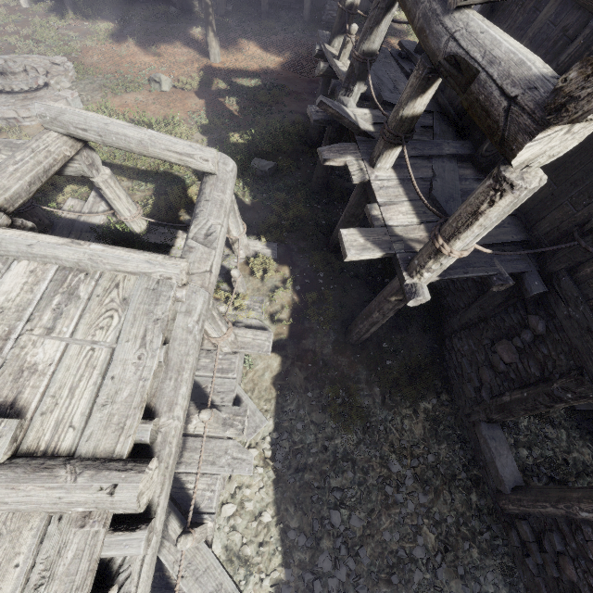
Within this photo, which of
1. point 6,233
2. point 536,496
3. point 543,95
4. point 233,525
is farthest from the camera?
point 233,525

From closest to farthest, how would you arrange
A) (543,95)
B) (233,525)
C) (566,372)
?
(543,95) → (566,372) → (233,525)

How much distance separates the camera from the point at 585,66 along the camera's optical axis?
205 cm

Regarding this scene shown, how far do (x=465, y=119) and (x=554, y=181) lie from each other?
2.56m

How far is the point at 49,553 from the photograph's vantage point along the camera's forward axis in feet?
7.23

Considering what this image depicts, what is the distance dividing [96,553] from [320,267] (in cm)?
587

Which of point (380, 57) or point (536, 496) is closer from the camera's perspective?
point (536, 496)

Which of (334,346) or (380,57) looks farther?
(380,57)

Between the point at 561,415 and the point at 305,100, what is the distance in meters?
13.1

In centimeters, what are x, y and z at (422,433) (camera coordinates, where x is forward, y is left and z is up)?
(667, -285, -308)

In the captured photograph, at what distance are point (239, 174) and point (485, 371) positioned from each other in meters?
7.74

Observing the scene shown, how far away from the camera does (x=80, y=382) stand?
9.22 ft

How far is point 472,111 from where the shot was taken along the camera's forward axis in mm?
3080

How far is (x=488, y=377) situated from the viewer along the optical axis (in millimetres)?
5609

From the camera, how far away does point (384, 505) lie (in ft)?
19.5

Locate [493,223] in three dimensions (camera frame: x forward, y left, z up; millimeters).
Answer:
(3129, -2078, 768)

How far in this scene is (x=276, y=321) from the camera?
21.5ft

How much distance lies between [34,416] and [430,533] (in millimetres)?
6962

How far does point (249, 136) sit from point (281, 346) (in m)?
7.22

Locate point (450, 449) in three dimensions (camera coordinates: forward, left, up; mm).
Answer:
(6594, -3431, -3410)

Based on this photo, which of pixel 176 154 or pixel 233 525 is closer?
pixel 176 154

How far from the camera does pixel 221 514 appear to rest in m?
5.53

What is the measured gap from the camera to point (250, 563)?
5.35m
